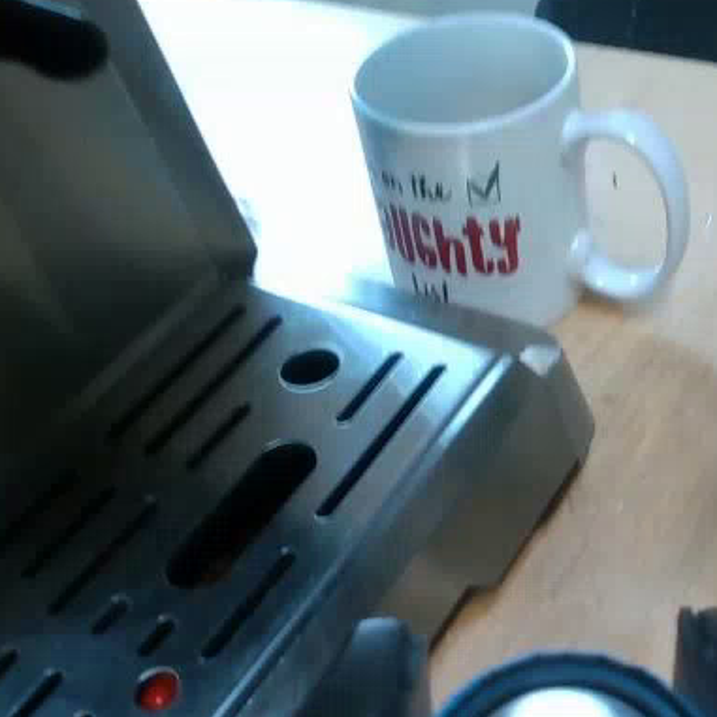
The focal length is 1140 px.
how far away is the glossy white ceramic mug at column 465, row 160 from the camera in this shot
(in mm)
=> I'd estimate 382 mm.
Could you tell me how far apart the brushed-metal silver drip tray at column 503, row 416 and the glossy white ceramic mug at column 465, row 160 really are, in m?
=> Approximately 0.098 m.
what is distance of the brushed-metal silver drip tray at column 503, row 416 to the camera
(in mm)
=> The brushed-metal silver drip tray at column 503, row 416 sits about 338 mm away.
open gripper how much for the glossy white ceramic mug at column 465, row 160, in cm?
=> About 10.5 cm.
